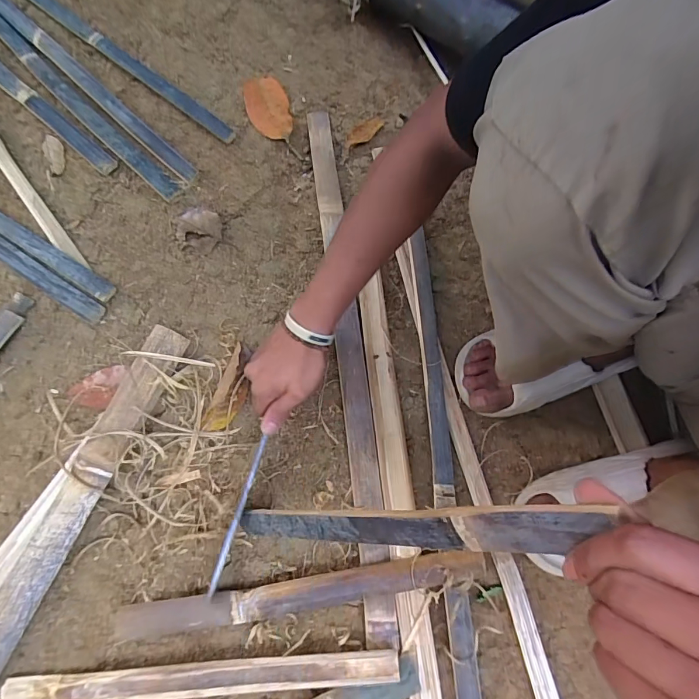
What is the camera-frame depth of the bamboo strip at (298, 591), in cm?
44.2
